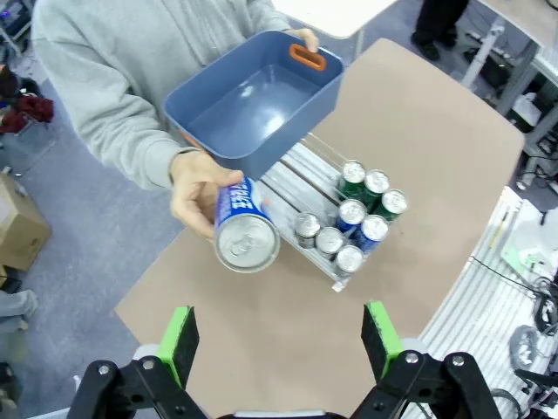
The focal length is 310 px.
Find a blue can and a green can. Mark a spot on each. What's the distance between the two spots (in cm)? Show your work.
Blue can: at (372, 230), depth ≈ 58.3 cm
Green can: at (353, 174), depth ≈ 62.3 cm
Offset across the image ≈ 11.6 cm
Depth offset = 62.3 − 58.3 = 4.0 cm
Distance = √(offset across the image² + depth offset²) = √(11.6² + 4.0²) = 12.3 cm
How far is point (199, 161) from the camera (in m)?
0.370
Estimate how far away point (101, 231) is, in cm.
172.5
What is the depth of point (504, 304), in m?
0.760
